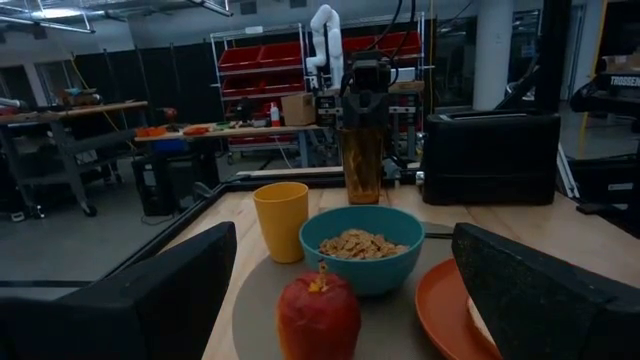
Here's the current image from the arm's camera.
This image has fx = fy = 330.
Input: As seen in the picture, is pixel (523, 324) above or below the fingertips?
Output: below
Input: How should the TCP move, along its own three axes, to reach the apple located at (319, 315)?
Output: left by 1.3 centimetres; down by 13.0 centimetres; forward by 10.8 centimetres
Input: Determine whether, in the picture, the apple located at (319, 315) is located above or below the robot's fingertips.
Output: below
